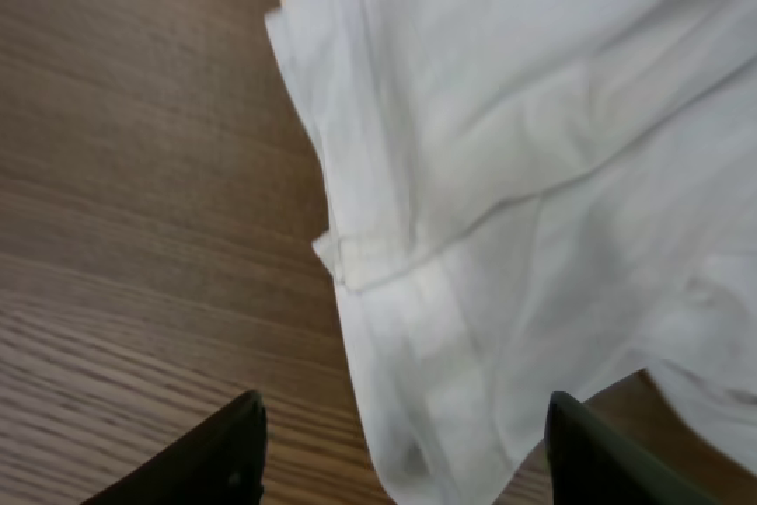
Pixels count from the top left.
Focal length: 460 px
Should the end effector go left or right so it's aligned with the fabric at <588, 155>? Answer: Confirmed: right.
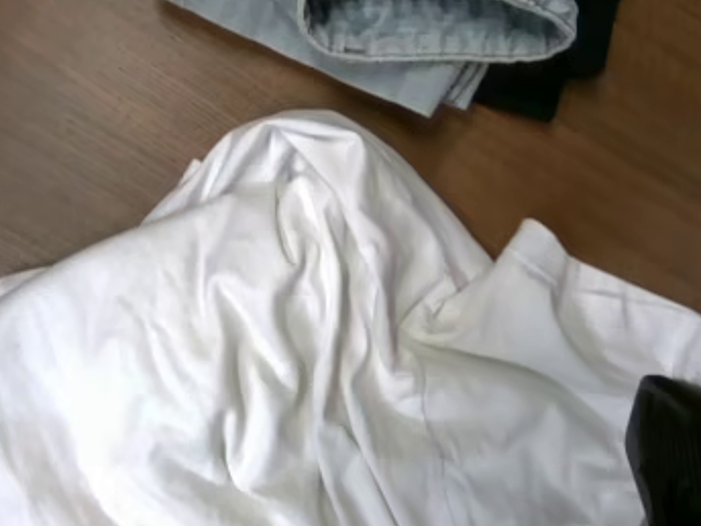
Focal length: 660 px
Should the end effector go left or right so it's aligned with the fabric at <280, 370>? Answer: Confirmed: left.
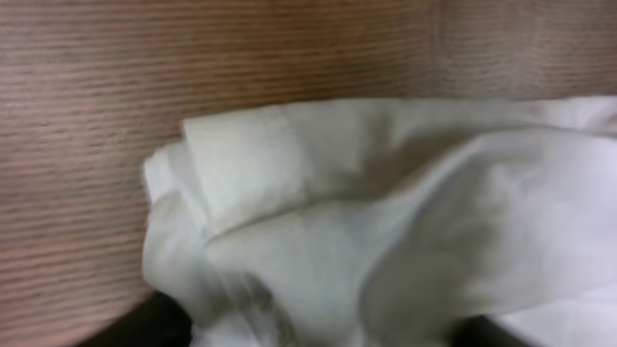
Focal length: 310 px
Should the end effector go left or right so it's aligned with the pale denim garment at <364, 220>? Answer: Confirmed: right.
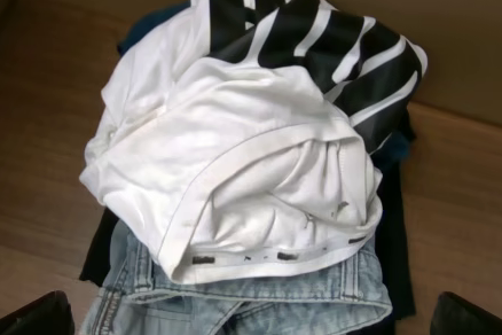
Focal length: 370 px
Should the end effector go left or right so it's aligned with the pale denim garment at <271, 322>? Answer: Confirmed: right.
